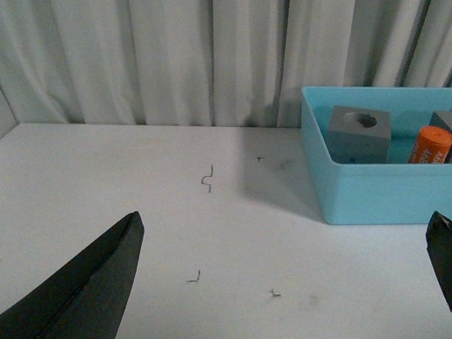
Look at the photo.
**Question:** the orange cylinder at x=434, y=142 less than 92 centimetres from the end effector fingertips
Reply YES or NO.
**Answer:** YES

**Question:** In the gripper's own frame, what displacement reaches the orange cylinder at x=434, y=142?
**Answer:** right by 23.9 centimetres, down by 15.9 centimetres and forward by 31.8 centimetres

